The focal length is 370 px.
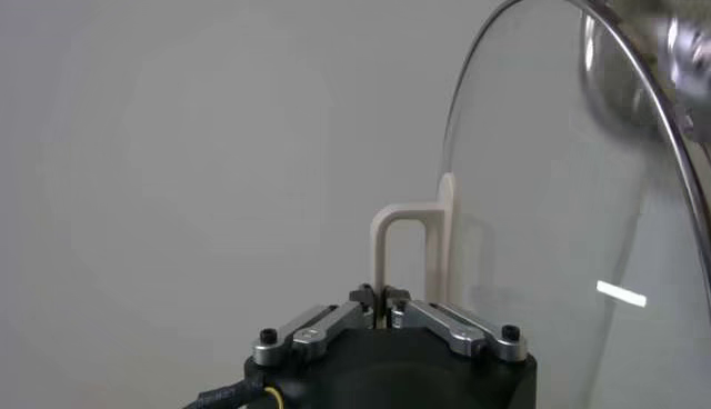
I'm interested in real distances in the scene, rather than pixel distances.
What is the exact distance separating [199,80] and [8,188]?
1.217ft

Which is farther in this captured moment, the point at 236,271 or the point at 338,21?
the point at 236,271

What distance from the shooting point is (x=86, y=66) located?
1.850ft

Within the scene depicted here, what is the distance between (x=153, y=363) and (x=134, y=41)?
0.54 metres

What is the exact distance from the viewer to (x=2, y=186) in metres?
0.59

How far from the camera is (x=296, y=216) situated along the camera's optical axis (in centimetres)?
57.5

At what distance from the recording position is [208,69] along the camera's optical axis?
0.56 meters

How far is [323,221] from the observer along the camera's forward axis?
0.57 metres

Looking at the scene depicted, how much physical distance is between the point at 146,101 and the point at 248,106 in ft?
0.54

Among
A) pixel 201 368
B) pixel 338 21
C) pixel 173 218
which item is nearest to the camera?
pixel 338 21

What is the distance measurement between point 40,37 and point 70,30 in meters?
0.05

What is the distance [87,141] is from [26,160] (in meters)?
0.11

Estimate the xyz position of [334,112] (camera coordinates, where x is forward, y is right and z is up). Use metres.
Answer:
(0.552, -0.036, 0.144)

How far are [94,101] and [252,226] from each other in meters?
0.31

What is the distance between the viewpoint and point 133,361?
64.3 centimetres

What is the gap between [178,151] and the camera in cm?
57.0

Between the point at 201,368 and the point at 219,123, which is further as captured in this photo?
the point at 201,368

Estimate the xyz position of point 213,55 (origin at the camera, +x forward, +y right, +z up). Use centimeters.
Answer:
(55.3, -22.2, 23.3)

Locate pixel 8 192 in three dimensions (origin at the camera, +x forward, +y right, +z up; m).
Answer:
(0.595, -0.578, 0.025)

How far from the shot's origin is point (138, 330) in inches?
24.59

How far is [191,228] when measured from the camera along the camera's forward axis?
58.6 cm

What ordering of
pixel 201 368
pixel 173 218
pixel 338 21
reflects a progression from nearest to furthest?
pixel 338 21 < pixel 173 218 < pixel 201 368

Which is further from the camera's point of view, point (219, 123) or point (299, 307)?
point (299, 307)
